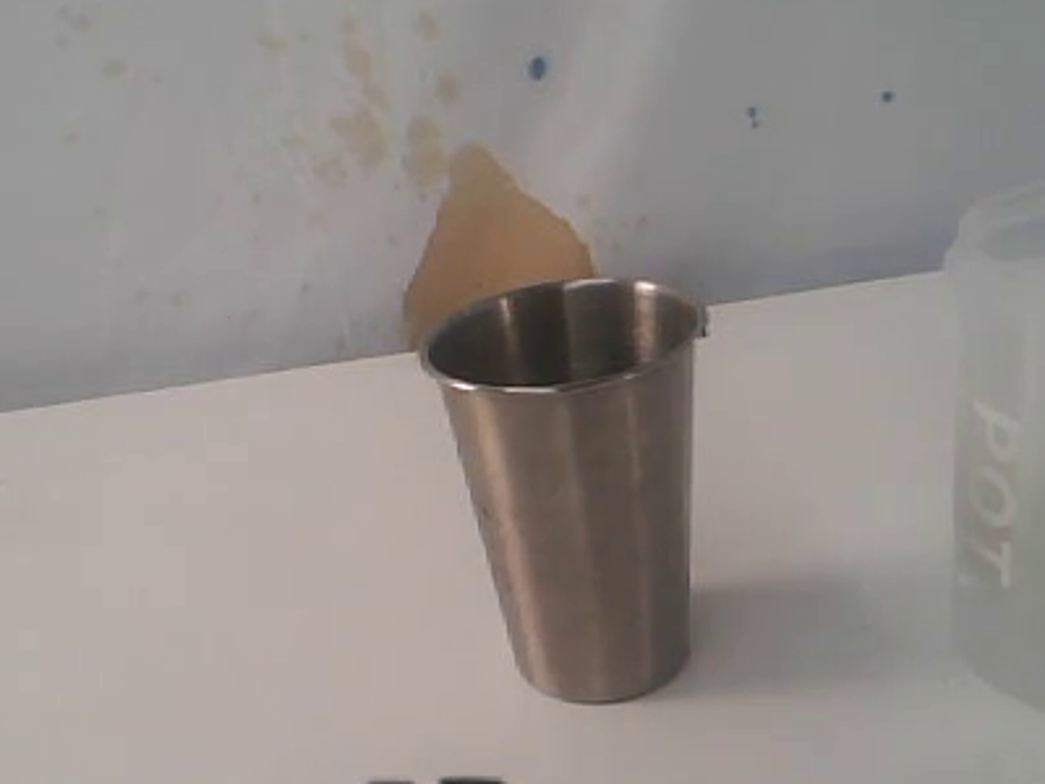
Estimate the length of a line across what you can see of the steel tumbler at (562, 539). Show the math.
Real size ~ 14.2 cm
Endpoints: (562, 283), (562, 699)
Size in pixels = 699 - 283 = 416 px
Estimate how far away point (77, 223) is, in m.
0.763
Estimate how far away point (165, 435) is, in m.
0.705
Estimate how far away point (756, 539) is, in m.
0.517
